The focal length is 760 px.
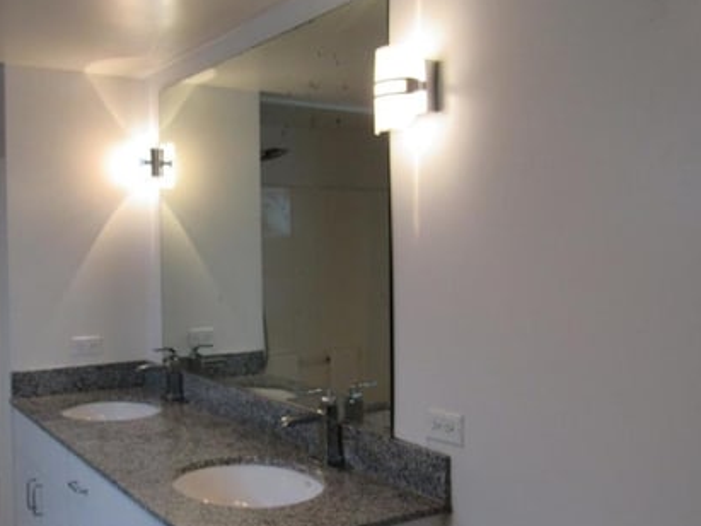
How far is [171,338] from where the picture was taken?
3.18 meters

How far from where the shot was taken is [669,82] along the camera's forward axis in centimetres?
135

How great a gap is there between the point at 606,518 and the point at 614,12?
940 millimetres

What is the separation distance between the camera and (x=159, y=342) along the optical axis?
3.26 meters

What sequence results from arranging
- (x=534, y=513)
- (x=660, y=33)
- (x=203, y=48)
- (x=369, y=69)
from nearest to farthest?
(x=660, y=33) → (x=534, y=513) → (x=369, y=69) → (x=203, y=48)

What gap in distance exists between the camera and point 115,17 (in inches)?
94.2

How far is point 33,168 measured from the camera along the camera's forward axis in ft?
9.84

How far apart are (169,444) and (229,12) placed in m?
1.38

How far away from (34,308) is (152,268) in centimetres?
52

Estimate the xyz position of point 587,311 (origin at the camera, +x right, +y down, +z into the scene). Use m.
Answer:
(0.46, 0.09, 1.50)

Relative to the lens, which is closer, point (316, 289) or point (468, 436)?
point (468, 436)

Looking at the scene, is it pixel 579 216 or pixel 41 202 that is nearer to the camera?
pixel 579 216

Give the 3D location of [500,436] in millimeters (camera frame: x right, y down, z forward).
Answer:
(328, 381, 1695)

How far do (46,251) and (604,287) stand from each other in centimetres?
234

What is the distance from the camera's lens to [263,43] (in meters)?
2.49

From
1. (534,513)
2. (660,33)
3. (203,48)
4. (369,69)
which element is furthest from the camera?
(203,48)

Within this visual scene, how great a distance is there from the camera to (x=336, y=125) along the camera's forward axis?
223 cm

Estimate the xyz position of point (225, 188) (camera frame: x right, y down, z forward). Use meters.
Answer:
(-0.48, -0.28, 2.89)

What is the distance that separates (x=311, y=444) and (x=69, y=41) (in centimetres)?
164

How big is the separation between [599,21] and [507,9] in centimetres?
24

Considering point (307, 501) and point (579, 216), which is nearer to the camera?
point (579, 216)

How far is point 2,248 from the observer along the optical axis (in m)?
2.96

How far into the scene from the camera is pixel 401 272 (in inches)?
76.2
